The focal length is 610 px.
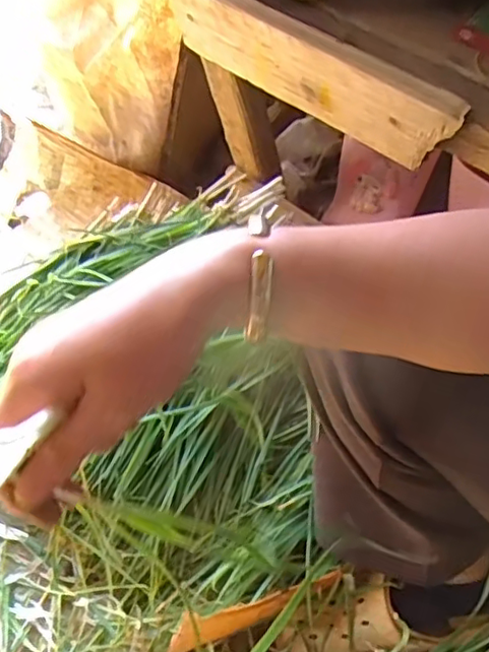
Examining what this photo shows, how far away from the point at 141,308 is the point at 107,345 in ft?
0.071

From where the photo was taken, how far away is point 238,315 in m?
0.289

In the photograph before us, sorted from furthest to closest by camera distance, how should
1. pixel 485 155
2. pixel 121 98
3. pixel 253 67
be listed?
1. pixel 121 98
2. pixel 253 67
3. pixel 485 155

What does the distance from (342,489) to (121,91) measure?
64.4 centimetres

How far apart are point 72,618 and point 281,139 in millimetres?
742

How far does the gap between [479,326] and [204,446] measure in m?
0.428

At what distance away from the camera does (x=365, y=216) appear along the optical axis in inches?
34.76

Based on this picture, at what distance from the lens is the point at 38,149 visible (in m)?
1.045

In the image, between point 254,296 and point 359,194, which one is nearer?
point 254,296

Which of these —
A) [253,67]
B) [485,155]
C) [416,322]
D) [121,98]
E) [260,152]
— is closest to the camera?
[416,322]

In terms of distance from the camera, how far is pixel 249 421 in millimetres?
692

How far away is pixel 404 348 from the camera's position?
0.332 meters

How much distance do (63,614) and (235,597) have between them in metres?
0.244

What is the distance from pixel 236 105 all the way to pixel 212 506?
0.483 metres

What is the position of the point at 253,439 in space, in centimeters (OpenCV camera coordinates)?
(1.2, 13.0, 69.3)

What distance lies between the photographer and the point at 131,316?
26.7cm

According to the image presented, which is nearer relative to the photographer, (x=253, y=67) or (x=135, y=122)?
(x=253, y=67)

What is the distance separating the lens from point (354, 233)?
12.23 inches

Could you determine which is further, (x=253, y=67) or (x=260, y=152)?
(x=260, y=152)

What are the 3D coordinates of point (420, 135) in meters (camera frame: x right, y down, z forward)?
(0.157, -0.169, 0.542)

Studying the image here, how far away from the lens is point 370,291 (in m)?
0.303

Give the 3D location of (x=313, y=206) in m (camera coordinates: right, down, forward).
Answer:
(0.119, -0.201, 1.040)

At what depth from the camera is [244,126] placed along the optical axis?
799mm
